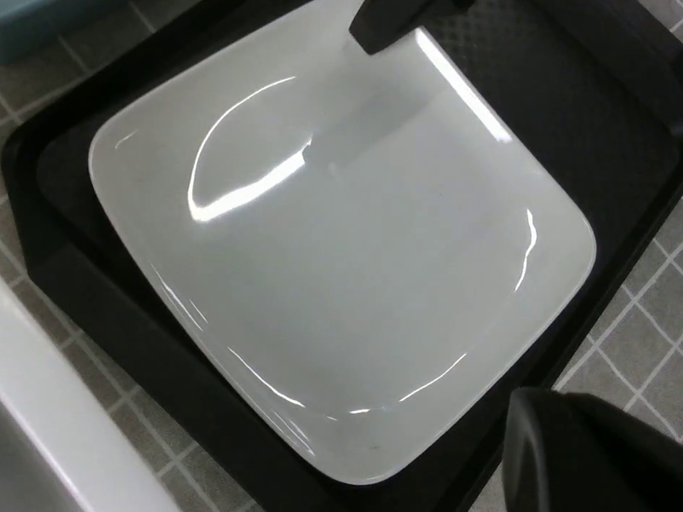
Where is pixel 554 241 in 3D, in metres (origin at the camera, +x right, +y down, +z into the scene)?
(0.131, -0.009, 0.409)

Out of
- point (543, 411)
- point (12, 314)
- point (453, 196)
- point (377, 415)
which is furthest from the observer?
point (453, 196)

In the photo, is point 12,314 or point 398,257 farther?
point 398,257

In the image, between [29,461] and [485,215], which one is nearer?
[29,461]

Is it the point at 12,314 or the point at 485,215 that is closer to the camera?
the point at 12,314

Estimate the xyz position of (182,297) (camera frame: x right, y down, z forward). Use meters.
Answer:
(-0.080, 0.021, 0.327)

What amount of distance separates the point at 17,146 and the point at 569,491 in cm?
32.4

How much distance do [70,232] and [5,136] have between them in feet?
0.237

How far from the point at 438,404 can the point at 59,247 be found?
21.3 centimetres

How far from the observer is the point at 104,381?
1.039ft

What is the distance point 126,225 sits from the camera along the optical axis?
12.86 inches

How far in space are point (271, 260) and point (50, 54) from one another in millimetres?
169

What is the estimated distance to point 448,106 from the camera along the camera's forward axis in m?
0.421

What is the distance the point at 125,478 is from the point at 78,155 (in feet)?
0.694

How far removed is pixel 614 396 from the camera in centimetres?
40.9

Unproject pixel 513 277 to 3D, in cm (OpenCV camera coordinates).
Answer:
(10.4, 1.3, 40.0)

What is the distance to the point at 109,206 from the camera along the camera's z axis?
0.325 m

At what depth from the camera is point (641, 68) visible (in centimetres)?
47.6

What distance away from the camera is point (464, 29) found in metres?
0.460

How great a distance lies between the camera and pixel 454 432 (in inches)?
14.40

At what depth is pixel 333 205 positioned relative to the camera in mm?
378

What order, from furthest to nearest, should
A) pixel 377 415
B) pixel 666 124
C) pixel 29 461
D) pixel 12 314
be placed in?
1. pixel 666 124
2. pixel 377 415
3. pixel 29 461
4. pixel 12 314

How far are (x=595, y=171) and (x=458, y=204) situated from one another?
0.115 metres
